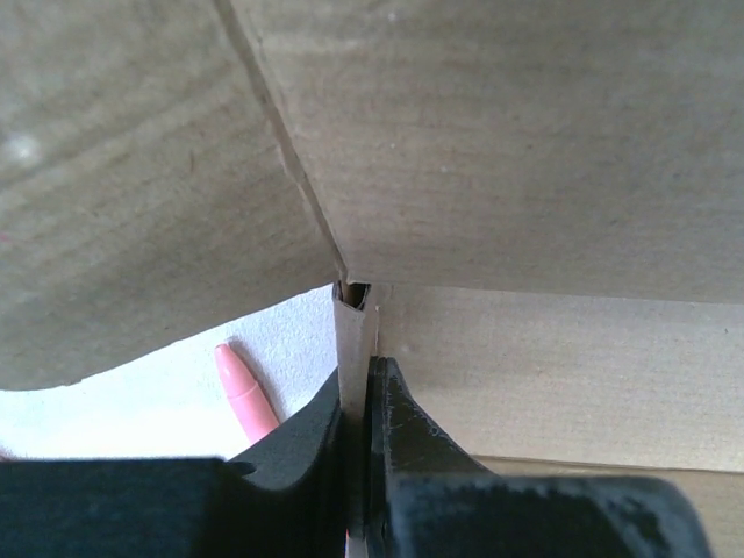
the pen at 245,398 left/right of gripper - left
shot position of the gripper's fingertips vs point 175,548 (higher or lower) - higher
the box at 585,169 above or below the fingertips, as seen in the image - above
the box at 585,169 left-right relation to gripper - right
